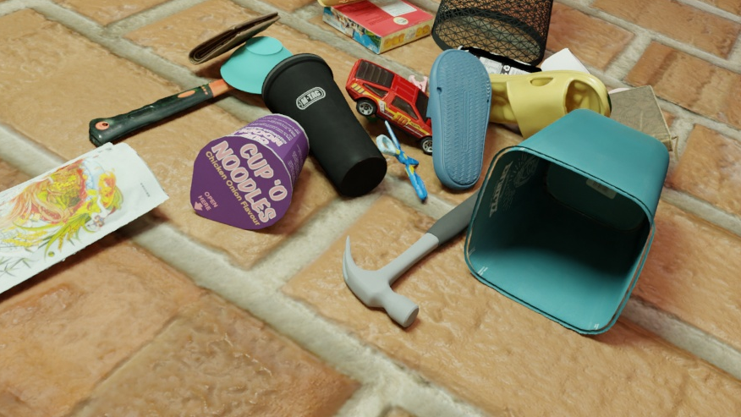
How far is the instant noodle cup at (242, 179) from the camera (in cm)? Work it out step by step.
Edge pixels: (193, 163), (304, 162)
Physical size parallel to the image plane: about 13.8 cm
Size in the image = sqrt((304 - 193)^2 + (163 - 162)^2) = 111 px
Focal length: about 780 px
Distance from the camera = focal length * physical size / size in the image = 780 * 13.8 / 111 = 97.0 cm
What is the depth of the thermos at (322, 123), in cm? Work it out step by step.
Edge pixels: (278, 63), (379, 184)
Physical size parallel to the image plane: about 21.5 cm
Size in the image = sqrt((379 - 278)^2 + (184 - 63)^2) = 158 px
Distance from the camera = focal length * physical size / size in the image = 780 * 21.5 / 158 = 106.1 cm
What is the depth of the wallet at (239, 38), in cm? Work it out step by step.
Edge pixels: (188, 59), (278, 15)
Physical size parallel to the image plane: about 15.1 cm
Size in the image = sqrt((278 - 188)^2 + (59 - 15)^2) = 100 px
Distance from the camera = focal length * physical size / size in the image = 780 * 15.1 / 100 = 117.8 cm
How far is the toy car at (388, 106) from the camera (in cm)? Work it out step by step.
Edge pixels: (348, 75), (431, 125)
Physical size parallel to the image plane: about 14.1 cm
Size in the image = sqrt((431 - 348)^2 + (125 - 75)^2) = 97 px
Distance from the camera = focal length * physical size / size in the image = 780 * 14.1 / 97 = 113.4 cm
